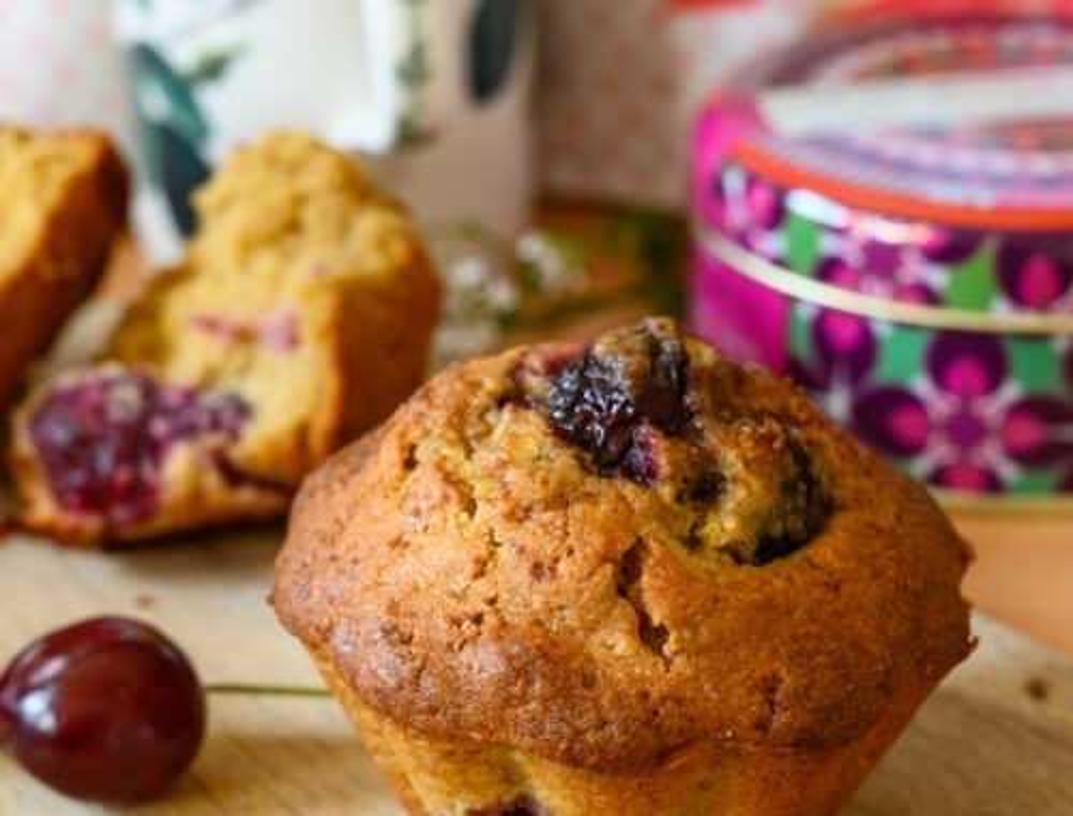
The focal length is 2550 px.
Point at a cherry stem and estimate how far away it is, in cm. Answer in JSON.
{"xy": [267, 690], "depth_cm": 30.3}
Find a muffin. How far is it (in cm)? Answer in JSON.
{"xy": [237, 357], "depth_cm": 33.5}
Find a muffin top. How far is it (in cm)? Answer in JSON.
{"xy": [621, 557], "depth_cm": 25.8}
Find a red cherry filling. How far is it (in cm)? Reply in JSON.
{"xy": [123, 439], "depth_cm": 32.6}
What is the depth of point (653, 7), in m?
0.437
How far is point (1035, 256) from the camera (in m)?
0.332
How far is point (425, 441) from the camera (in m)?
0.271
